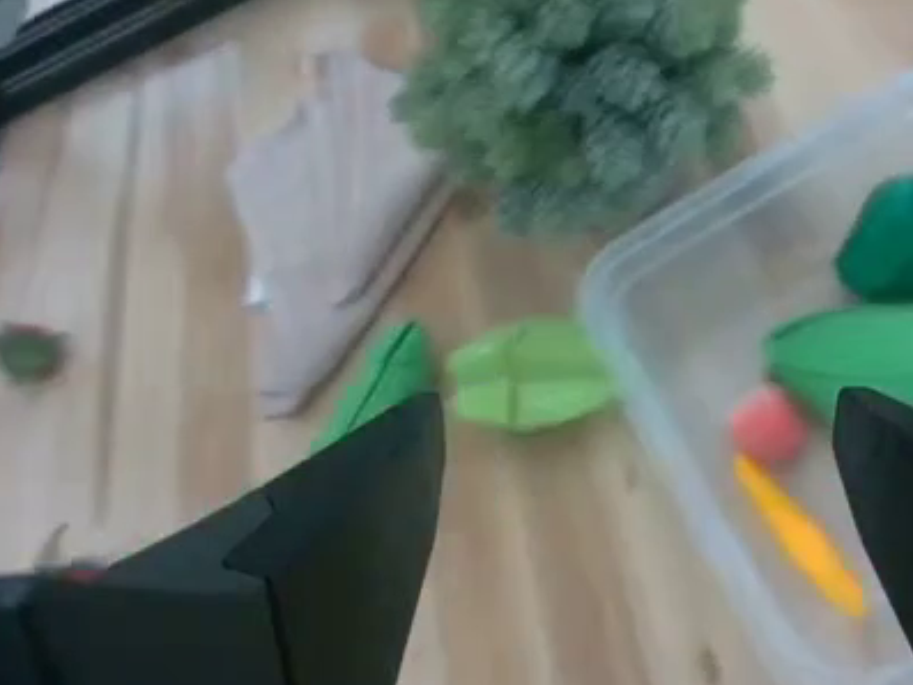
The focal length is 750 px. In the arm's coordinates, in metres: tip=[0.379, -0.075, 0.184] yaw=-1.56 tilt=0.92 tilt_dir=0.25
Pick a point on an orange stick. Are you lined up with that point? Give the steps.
Orange stick: at (799, 534)
Spot straight below the gripper: (740, 568)
Error right in the image ≈ 0.017 m
Error up in the image ≈ 0.018 m
Image right, in the arm's axes = (cos(yaw), sin(yaw)) = (cos(-1.56), sin(-1.56)) = (0.011, -1.000)
Image up, in the arm's axes = (-sin(yaw), cos(yaw)) = (1.000, 0.011)
Move = error right * image right + error up * image up = 0.017 * (0.011, -1.000) + 0.018 * (1.000, 0.011) = (0.018, -0.017) m
Target = tip + move = (0.379, -0.075) + (0.018, -0.017) = (0.397, -0.092) m
Distance to move = sqrt(0.018^2 + (-0.017)^2) = 0.025 m
Lined up (within 0.02 m)? 0.025 >= 0.02, so no
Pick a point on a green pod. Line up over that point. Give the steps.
Green pod: at (902, 359)
Spot straight below the gripper: (740, 568)
Error right in the image ≈ 0.060 m
Error up in the image ≈ 0.065 m
Image right, in the arm's axes = (cos(yaw), sin(yaw)) = (cos(-1.56), sin(-1.56)) = (0.011, -1.000)
Image up, in the arm's axes = (-sin(yaw), cos(yaw)) = (1.000, 0.011)
Move = error right * image right + error up * image up = 0.060 * (0.011, -1.000) + 0.065 * (1.000, 0.011) = (0.066, -0.059) m
Target = tip + move = (0.379, -0.075) + (0.066, -0.059) = (0.445, -0.134) m
Distance to move = sqrt(0.066^2 + (-0.059)^2) = 0.089 m
Lined up before the move (within 0.02 m)? 0.089 >= 0.02, so no
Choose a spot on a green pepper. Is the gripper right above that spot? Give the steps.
Green pepper: at (909, 237)
Spot straight below the gripper: (740, 568)
Error right in the image ≈ 0.071 m
Error up in the image ≈ 0.113 m
Image right, in the arm's axes = (cos(yaw), sin(yaw)) = (cos(-1.56), sin(-1.56)) = (0.011, -1.000)
Image up, in the arm's axes = (-sin(yaw), cos(yaw)) = (1.000, 0.011)
Move = error right * image right + error up * image up = 0.071 * (0.011, -1.000) + 0.113 * (1.000, 0.011) = (0.114, -0.070) m
Target = tip + move = (0.379, -0.075) + (0.114, -0.070) = (0.493, -0.145) m
Distance to move = sqrt(0.114^2 + (-0.070)^2) = 0.134 m
Lined up (within 0.02 m)? 0.134 >= 0.02, so no
